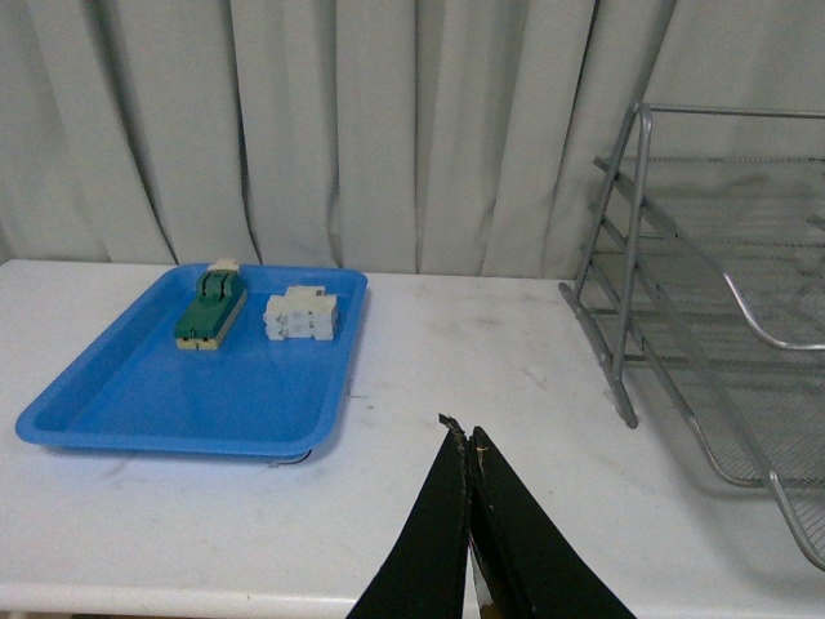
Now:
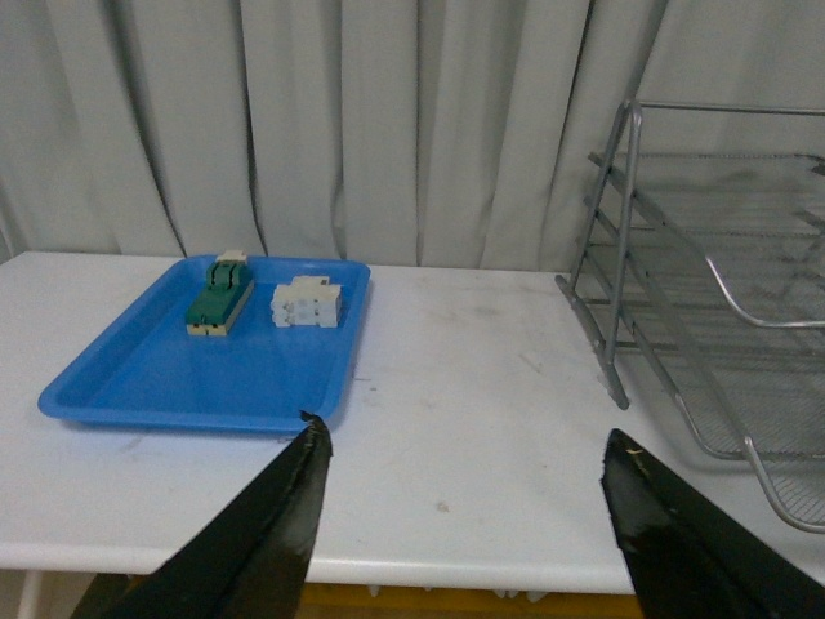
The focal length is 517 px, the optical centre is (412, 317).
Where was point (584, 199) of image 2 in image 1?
[589, 205]
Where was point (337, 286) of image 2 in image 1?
[332, 297]
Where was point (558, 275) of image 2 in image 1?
[562, 283]
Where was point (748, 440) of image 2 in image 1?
[772, 471]
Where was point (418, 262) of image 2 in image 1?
[417, 269]
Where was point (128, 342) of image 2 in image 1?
[114, 357]
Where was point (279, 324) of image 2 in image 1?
[272, 337]
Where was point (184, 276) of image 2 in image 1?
[175, 286]
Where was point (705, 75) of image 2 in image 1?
[716, 76]
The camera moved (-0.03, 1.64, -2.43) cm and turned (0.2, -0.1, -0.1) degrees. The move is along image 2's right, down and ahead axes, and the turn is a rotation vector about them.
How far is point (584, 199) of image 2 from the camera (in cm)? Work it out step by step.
Match in image 1: (589, 205)
Lens distortion: small
Without the rotation = (589, 205) rotated by (-0.2, 0.1, 0.1) degrees = (590, 207)
Disparity in y = 207 − 199 = 8 px, too small to triangulate
Depth by eye ≈ 67.7 cm
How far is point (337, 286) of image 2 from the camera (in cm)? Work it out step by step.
Match in image 1: (332, 297)
Lens distortion: small
Without the rotation = (332, 297) rotated by (-0.2, 0.1, 0.1) degrees = (333, 299)
Disparity in y = 299 − 286 = 13 px
Pixels from centre = 299 − 317 = -18 px
Depth = (focal length × move down − pixels from centre × move ahead) / disparity = (517 × 1.64 − (-18) × (-2.43)) / 13 = (847.88 − 43.74) / 13 = 804.14 / 13 = 61.9 cm
